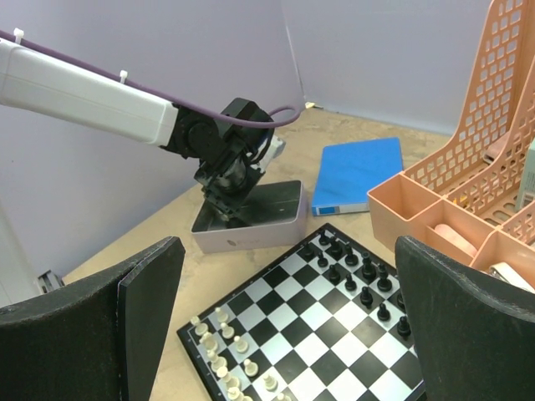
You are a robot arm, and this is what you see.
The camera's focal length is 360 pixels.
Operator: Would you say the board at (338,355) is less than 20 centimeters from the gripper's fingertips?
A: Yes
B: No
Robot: B
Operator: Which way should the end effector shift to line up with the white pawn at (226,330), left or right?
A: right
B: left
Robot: B
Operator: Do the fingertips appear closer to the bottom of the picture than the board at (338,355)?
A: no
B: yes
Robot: A
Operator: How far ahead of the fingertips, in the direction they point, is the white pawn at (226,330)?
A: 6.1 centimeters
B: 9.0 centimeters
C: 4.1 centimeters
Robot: B
